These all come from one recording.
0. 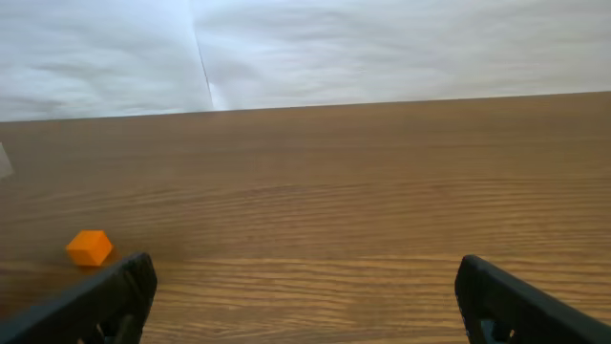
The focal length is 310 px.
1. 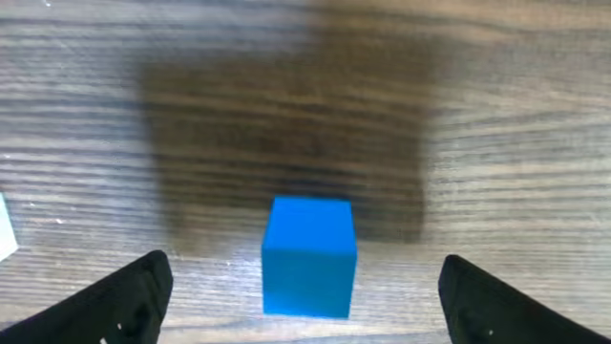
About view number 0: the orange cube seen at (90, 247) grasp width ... 4.2 cm.
